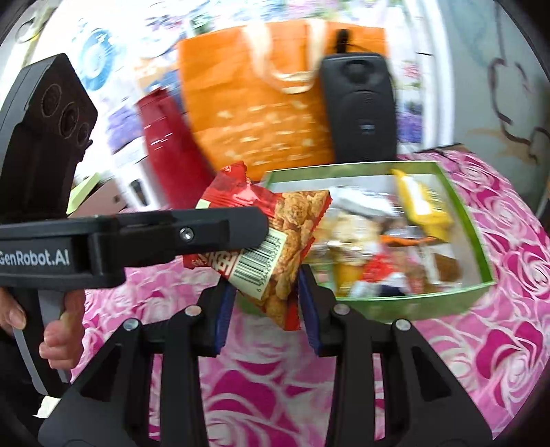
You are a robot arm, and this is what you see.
Prompt: Need depth of the point at column 427, row 236 from the camera. Roughly is fine.
Response: I'd estimate 189 mm.

Prompt: In this image, which is closer: the point at column 297, row 233 or the point at column 362, row 127?
Response: Going with the point at column 297, row 233.

Prompt: Give the depth of the point at column 278, row 222 relative to the camera. Roughly is fine.
Response: Maybe 108 mm.

Prompt: Compare the depth of the point at column 318, row 77 and the point at column 176, row 385; which is closer to the camera?
Response: The nearer one is the point at column 176, row 385.

